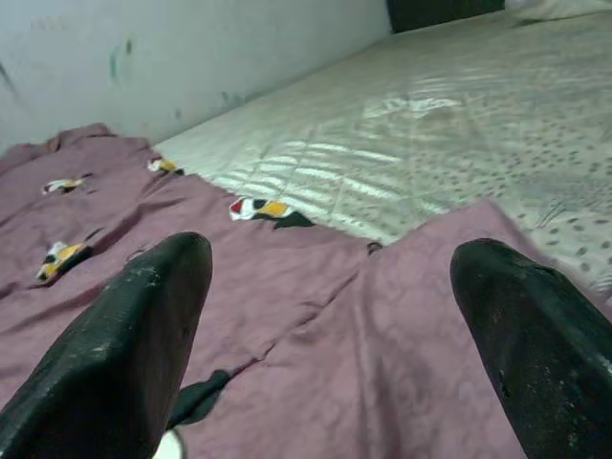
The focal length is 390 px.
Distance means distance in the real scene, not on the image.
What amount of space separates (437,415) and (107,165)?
1.043 meters

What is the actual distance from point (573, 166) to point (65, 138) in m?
1.242

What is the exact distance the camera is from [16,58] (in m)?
1.079

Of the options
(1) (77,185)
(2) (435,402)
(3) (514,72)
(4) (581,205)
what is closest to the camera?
(2) (435,402)

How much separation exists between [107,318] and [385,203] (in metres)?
0.397

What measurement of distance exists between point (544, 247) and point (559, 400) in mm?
274

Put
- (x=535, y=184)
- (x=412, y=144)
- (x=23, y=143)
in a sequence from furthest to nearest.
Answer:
(x=23, y=143) > (x=412, y=144) > (x=535, y=184)

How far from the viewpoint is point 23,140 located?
44.20 inches

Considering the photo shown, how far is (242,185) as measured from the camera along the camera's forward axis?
0.651 m

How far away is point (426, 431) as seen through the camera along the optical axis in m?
0.175

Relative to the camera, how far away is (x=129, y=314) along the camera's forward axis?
0.207 ft

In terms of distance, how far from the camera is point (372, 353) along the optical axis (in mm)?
223

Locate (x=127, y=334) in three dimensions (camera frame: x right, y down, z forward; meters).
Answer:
(-0.028, 0.016, 0.060)

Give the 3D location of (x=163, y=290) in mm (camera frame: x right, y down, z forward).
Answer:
(-27, 11, 72)

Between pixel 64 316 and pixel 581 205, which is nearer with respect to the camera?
pixel 581 205

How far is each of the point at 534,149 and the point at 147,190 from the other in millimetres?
622

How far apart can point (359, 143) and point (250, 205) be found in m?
0.235

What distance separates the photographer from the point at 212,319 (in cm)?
30.5

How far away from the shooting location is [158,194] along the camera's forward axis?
60.4cm

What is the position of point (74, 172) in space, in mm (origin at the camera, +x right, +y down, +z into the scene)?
(-601, -143, 1002)

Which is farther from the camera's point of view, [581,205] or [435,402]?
[581,205]

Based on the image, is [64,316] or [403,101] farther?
[403,101]

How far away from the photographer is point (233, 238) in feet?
1.396
